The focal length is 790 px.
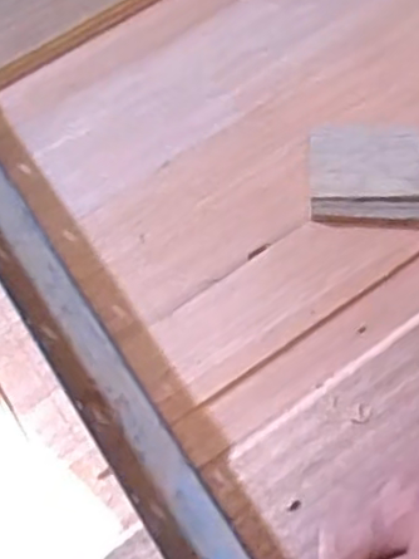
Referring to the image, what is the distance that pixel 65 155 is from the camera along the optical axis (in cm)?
70.8

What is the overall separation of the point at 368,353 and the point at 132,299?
0.193m

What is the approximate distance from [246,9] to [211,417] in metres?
0.394

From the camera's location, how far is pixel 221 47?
28.91 inches

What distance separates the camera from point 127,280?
659 millimetres

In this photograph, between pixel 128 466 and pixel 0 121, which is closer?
pixel 128 466

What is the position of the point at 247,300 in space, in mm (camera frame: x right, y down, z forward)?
(31, 16, 649)

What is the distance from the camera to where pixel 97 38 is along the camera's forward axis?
2.439 feet

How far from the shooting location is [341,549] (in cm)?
40.5

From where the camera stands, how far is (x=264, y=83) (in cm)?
72.0

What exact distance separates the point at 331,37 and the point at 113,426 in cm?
41.4

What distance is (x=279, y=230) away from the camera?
2.193 feet

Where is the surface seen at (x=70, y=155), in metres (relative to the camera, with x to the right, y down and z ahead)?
(-0.126, -0.114, 0.708)

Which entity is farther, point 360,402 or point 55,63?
point 55,63

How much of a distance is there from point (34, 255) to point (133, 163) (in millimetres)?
122

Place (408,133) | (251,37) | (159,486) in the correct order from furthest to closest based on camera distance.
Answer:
(251,37) > (408,133) > (159,486)

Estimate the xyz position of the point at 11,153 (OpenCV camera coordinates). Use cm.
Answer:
(-18.1, -11.5, 71.2)

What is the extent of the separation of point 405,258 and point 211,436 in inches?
8.44

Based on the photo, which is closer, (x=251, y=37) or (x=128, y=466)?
(x=128, y=466)

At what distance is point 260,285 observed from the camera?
0.653 meters

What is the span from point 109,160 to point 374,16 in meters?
0.299

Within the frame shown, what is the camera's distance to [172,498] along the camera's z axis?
0.585 meters

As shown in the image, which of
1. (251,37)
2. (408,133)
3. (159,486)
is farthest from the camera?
(251,37)
